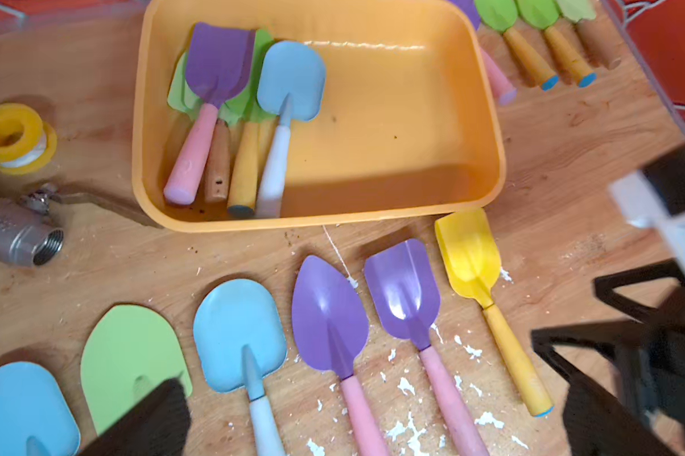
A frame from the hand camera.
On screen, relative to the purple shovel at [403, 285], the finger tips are lower.
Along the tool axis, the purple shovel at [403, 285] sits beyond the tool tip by 240mm.
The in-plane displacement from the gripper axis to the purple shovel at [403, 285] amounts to 31mm right and 177mm down.
